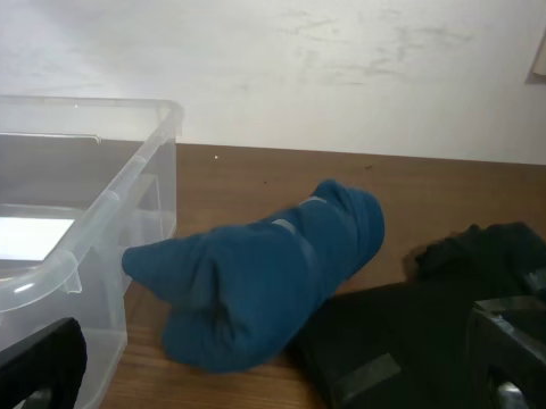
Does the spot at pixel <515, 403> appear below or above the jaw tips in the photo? below
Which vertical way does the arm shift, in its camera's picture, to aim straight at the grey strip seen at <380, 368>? down
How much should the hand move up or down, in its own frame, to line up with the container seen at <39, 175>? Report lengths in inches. down by 3.0 in
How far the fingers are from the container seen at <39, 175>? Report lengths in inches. 16.7 in
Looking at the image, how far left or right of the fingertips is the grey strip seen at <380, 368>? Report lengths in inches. right by 2.8 in
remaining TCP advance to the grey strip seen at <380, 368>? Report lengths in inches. 3.3 in
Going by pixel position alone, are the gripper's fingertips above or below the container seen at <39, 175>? below
